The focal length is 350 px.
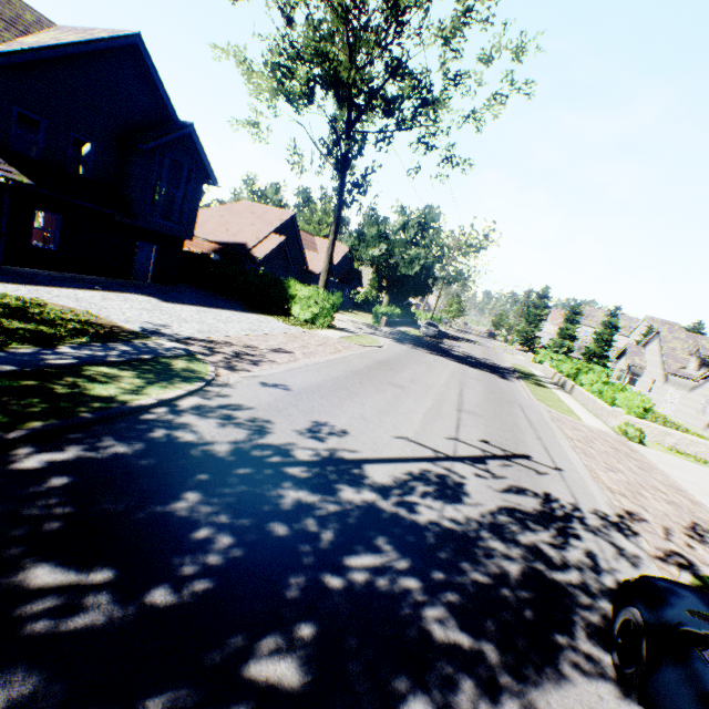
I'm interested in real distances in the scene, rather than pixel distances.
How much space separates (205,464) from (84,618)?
2.52m

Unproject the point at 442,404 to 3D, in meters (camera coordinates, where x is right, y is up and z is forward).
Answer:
(3.13, -1.79, 12.61)

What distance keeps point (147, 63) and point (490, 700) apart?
2438 cm

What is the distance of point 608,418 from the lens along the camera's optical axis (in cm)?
1739

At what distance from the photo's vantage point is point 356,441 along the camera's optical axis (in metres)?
7.61

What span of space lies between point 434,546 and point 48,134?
67.4 ft

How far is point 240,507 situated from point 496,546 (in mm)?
3838

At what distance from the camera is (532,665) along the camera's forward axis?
3623 mm

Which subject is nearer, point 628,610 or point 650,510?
point 628,610

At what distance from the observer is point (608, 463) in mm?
11055

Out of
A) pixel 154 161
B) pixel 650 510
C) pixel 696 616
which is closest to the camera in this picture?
pixel 696 616

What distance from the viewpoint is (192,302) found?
1852 centimetres

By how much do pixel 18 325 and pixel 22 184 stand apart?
8.84 meters

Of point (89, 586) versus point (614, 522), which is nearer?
point (89, 586)

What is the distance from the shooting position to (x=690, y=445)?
16234mm

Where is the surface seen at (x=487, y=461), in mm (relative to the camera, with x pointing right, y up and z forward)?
(3239, -2594, 8602)

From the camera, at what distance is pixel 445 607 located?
4020 mm

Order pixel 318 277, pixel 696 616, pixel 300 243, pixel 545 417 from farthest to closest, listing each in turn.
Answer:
pixel 318 277, pixel 300 243, pixel 545 417, pixel 696 616

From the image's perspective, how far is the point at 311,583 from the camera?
3.83 m

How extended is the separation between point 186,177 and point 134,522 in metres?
22.6

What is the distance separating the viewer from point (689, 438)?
53.2ft

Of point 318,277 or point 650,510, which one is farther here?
point 318,277

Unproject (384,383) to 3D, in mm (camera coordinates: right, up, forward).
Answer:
(1136, -1095, 13219)
